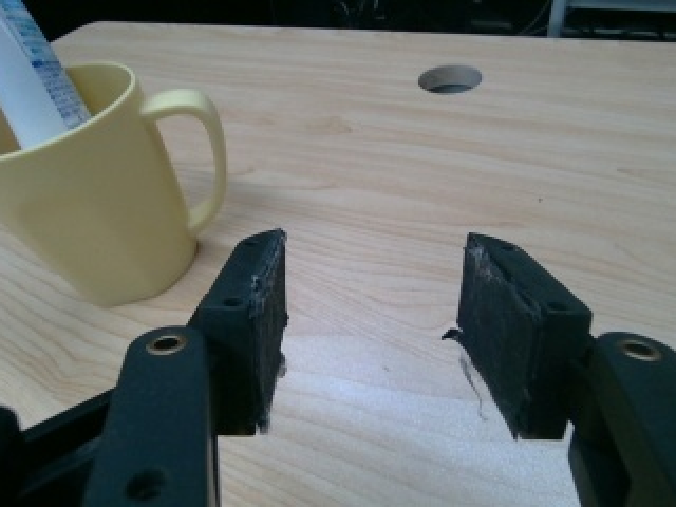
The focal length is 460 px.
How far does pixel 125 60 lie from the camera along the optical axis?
1.674ft

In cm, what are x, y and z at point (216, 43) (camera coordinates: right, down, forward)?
(-13.4, -23.2, 50.4)

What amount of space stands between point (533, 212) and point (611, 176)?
5.5 centimetres

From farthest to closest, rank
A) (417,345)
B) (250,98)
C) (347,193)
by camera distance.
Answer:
1. (250,98)
2. (347,193)
3. (417,345)

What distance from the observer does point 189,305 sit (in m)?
0.24

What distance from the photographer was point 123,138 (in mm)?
193

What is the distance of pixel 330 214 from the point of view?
27.3 centimetres

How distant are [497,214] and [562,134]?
0.293 feet

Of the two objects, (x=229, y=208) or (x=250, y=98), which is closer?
(x=229, y=208)

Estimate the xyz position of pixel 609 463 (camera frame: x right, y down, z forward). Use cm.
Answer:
(3.9, 3.0, 6.6)

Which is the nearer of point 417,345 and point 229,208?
point 417,345

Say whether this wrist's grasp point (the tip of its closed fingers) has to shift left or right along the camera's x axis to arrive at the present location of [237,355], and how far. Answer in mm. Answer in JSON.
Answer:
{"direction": "left", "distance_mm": 25}

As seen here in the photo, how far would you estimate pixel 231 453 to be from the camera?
0.601ft

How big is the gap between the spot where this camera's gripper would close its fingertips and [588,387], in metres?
0.05

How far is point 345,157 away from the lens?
311mm

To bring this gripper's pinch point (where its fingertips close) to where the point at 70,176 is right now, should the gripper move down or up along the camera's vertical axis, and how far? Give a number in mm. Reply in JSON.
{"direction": "up", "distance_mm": 38}

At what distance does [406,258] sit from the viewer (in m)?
0.24

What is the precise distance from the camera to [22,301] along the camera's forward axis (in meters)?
0.26

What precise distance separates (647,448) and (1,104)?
0.24 m

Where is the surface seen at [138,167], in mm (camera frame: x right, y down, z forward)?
(-89, -38, 205)

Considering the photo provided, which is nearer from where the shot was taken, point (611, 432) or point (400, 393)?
point (611, 432)

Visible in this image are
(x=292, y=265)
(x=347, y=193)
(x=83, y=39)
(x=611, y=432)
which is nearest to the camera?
(x=611, y=432)

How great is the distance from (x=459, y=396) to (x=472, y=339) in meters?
0.09

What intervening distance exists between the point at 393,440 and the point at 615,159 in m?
0.21

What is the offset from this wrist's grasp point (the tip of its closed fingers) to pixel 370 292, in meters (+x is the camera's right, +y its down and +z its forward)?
(0.008, 0.013, 0.115)

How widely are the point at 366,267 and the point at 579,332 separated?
0.17 m

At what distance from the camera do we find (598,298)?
0.20 metres
